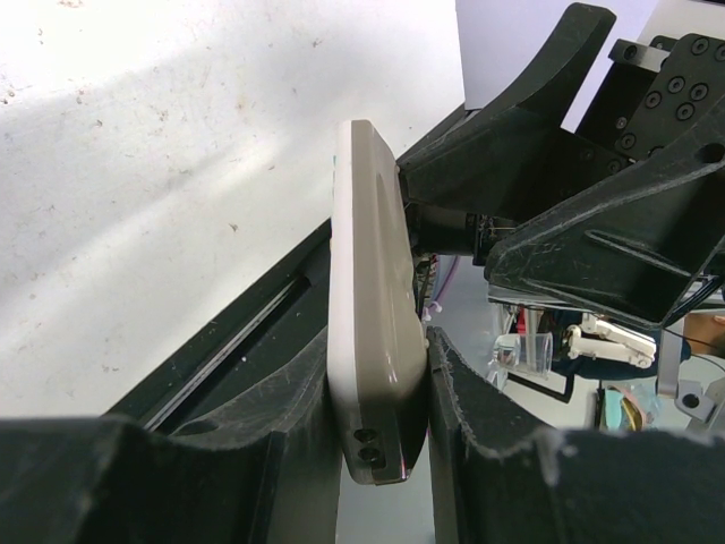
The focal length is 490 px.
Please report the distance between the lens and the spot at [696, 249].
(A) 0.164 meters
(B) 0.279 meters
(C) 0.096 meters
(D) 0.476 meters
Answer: A
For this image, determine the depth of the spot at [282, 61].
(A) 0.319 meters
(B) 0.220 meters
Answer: A
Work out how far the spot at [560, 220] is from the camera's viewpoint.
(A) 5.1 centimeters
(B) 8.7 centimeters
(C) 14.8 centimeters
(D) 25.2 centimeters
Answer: C
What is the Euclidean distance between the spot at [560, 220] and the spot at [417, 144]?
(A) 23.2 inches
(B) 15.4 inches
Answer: B
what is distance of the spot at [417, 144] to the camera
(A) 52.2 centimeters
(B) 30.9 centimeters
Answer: A
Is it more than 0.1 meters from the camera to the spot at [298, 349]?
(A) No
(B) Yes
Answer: B
